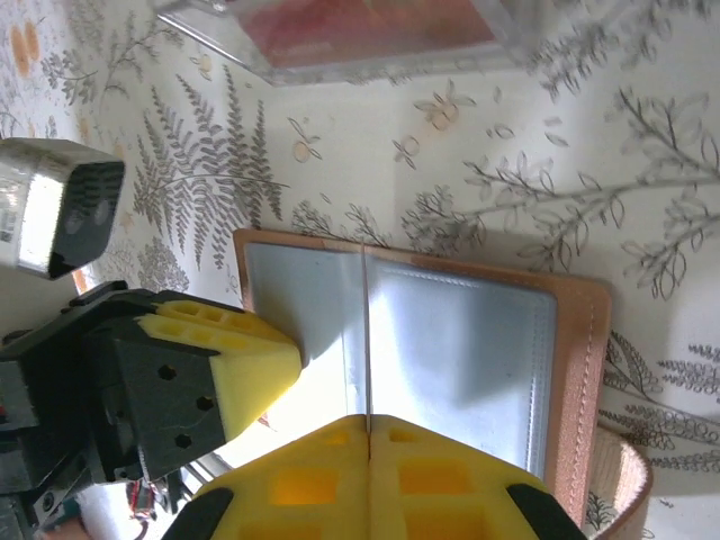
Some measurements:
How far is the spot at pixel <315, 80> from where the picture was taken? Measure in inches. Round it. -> Around 6 inches.
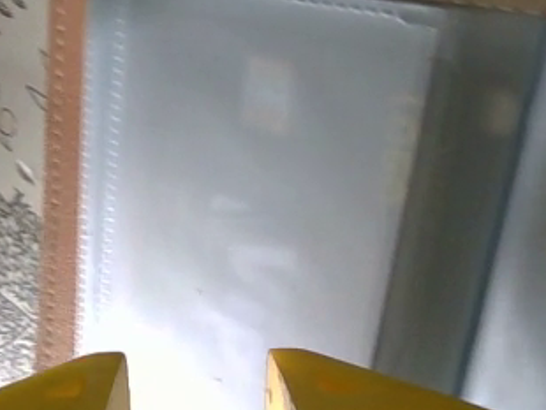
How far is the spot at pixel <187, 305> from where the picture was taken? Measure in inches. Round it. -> Around 5 inches.
